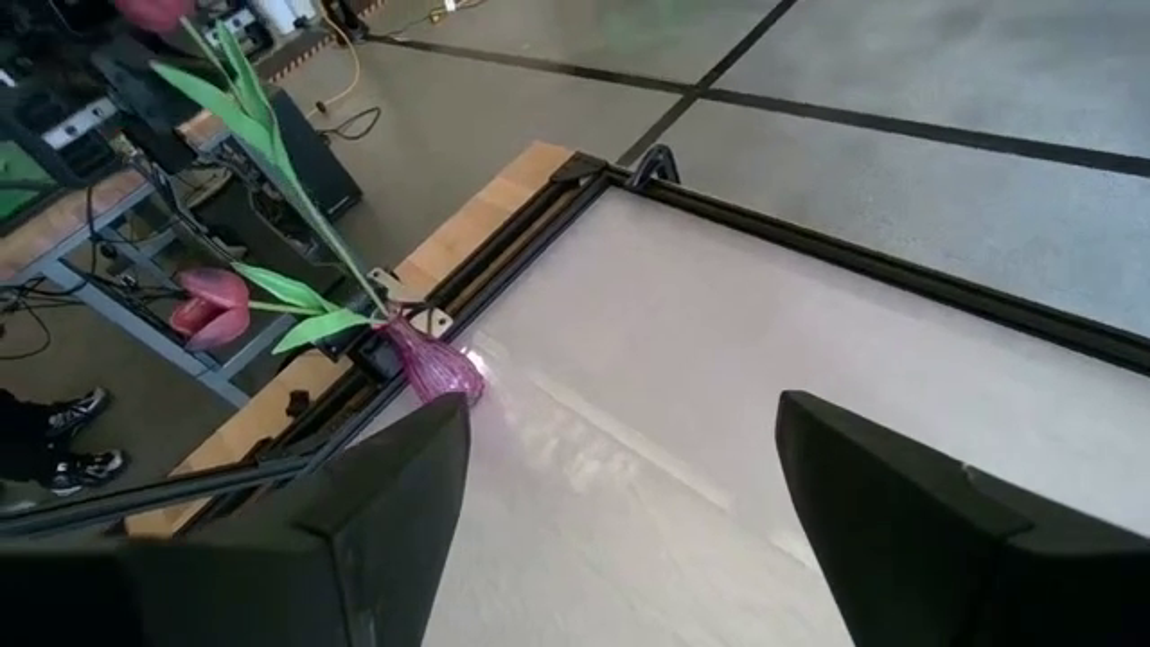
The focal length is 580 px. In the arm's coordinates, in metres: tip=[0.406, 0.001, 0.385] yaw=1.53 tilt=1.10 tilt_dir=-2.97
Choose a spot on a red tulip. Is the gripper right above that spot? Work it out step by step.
Red tulip: pixel (209, 317)
Spot straight below the gripper: below the image
Offset right in the image ≈ -0.318 m
Offset up in the image ≈ 0.195 m
Image right, in the arm's axes = (cos(yaw), sin(yaw)) = (cos(1.53), sin(1.53)) = (0.041, 0.999)
Image up, in the arm's axes = (-sin(yaw), cos(yaw)) = (-0.999, 0.041)
Move = offset right × image right + offset up × image up = -0.318 × (0.041, 0.999) + 0.195 × (-0.999, 0.041) = (-0.208, -0.310) m
Target = tip + move = (0.406, 0.001) + (-0.208, -0.310) = (0.198, -0.309) m
Length of the move = √((-0.208)² + (-0.310)²) = 0.373 m
Lined up (within 0.02 m)? 0.373 ≥ 0.02, so no
